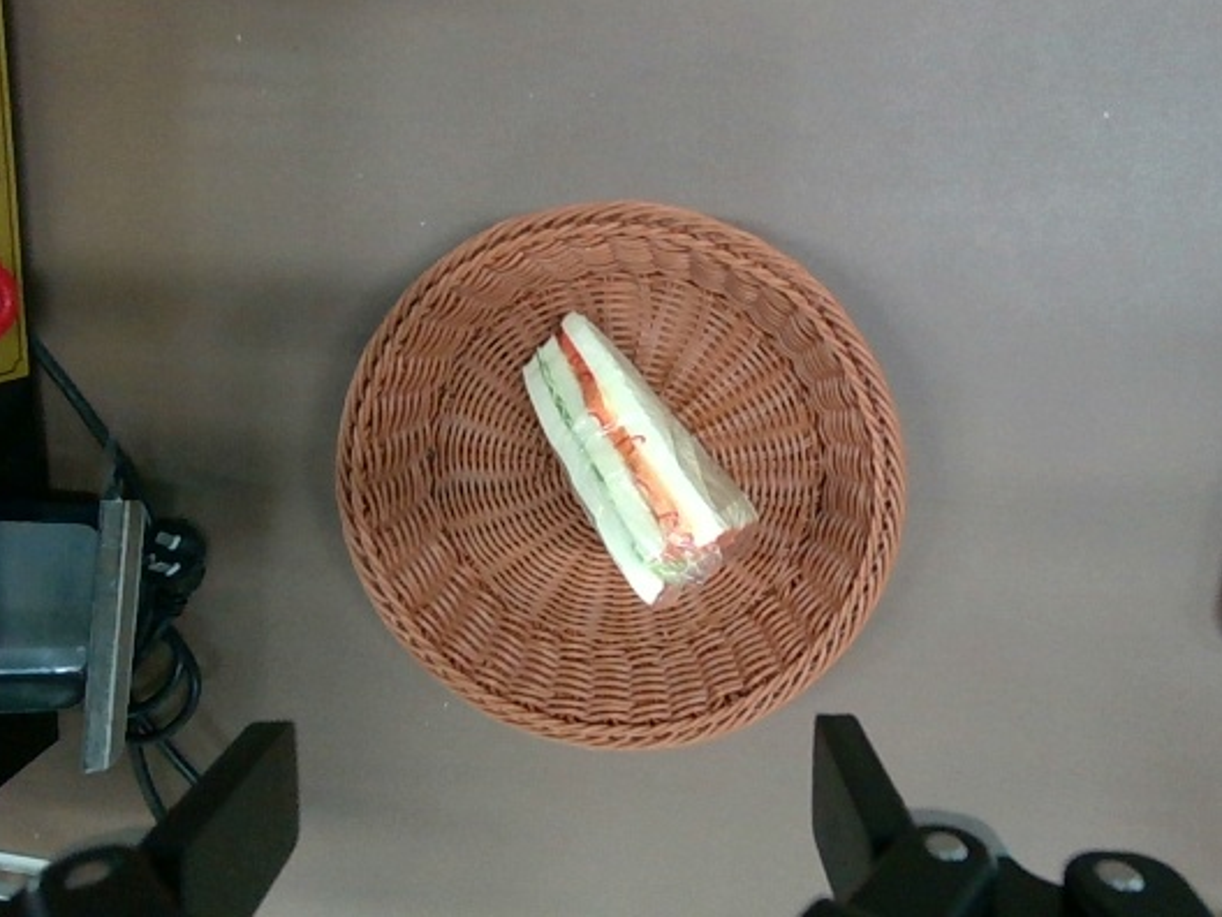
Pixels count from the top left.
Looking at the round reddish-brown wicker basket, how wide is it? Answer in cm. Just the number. 28.9
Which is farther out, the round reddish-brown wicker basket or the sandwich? round reddish-brown wicker basket
